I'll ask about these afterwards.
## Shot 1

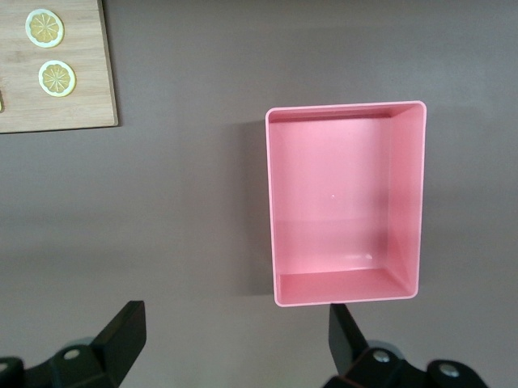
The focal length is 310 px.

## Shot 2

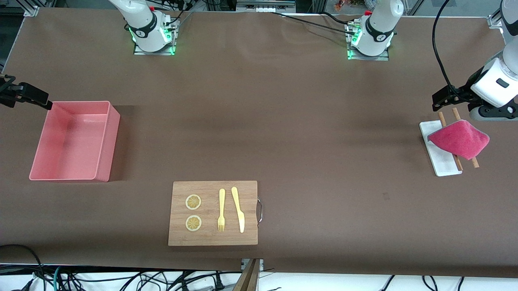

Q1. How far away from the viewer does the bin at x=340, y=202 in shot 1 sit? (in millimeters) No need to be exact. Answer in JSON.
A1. {"answer_mm": 590}

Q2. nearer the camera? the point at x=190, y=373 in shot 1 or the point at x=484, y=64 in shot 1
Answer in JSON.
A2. {"answer": "point at x=484, y=64 in shot 1"}

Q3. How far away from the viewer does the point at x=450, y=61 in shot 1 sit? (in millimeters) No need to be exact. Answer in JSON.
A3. {"answer_mm": 547}

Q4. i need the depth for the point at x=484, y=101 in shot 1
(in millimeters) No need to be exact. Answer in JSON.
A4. {"answer_mm": 560}

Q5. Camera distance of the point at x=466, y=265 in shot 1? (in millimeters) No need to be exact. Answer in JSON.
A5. {"answer_mm": 618}

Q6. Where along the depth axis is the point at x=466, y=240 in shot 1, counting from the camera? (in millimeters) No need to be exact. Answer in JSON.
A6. {"answer_mm": 608}

